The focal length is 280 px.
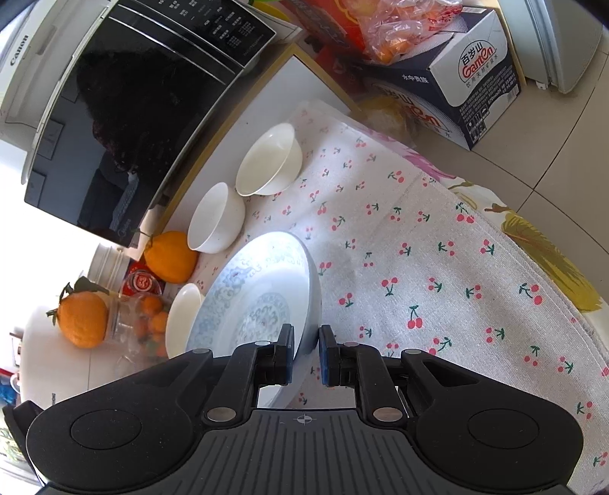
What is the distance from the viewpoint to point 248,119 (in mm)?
442

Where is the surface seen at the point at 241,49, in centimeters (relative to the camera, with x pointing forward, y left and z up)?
(32.0, 9.3, 30.8)

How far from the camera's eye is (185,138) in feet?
1.248

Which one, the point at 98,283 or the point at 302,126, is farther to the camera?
the point at 98,283

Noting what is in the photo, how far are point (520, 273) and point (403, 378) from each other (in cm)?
13.4

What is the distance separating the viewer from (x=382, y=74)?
19.48 inches

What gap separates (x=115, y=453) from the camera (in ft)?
0.119

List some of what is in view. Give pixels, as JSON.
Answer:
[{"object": "plate", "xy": [259, 301]}]

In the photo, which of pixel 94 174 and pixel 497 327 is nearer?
pixel 497 327

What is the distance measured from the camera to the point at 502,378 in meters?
0.135

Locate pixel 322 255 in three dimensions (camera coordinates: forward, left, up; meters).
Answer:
(0.284, -0.017, 0.007)

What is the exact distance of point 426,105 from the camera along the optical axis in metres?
0.491

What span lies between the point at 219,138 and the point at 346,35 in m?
0.359

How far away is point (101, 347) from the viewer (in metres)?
0.420

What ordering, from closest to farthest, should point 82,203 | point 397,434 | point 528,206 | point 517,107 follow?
point 397,434 < point 82,203 < point 528,206 < point 517,107

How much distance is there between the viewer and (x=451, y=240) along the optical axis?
192 mm

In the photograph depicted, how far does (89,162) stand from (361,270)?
0.428m

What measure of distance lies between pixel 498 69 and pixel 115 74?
694 mm
